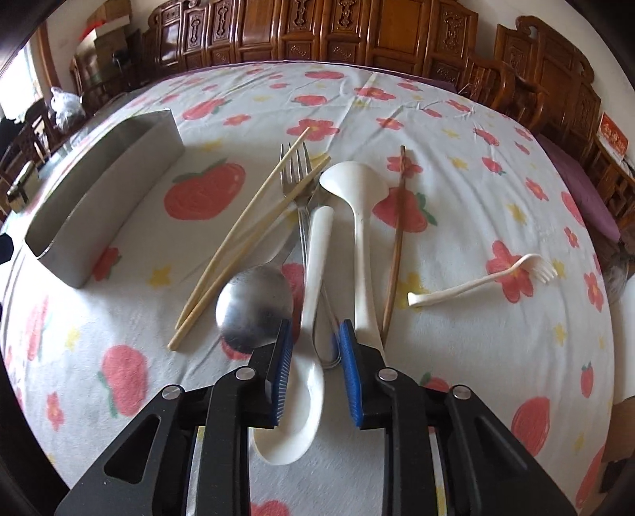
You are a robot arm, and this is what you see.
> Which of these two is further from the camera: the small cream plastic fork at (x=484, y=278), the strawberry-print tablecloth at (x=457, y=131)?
The strawberry-print tablecloth is more distant.
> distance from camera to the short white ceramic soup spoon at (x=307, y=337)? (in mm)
Maybe 122 millimeters.
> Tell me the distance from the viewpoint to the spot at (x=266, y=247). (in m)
Maybe 0.158 meters.
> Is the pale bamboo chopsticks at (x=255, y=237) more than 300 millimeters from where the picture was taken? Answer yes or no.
no
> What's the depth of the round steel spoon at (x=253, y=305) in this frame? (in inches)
5.0 inches, roughly.
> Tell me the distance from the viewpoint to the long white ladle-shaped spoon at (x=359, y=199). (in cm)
Maybe 15.5 centimeters.
